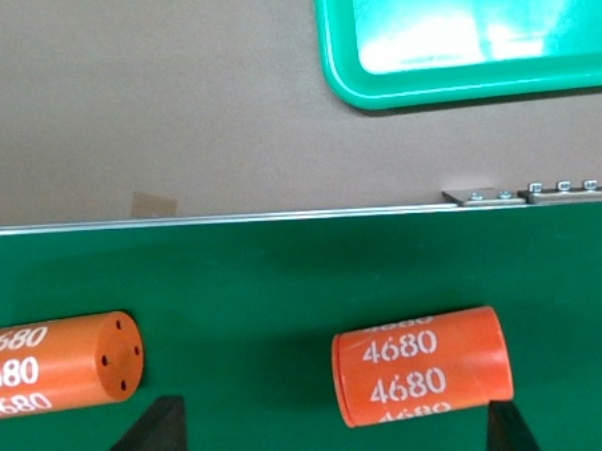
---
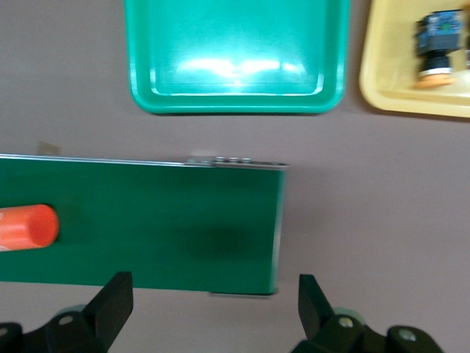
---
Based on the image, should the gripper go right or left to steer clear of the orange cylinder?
Right.
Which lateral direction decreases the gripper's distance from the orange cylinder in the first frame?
Right.
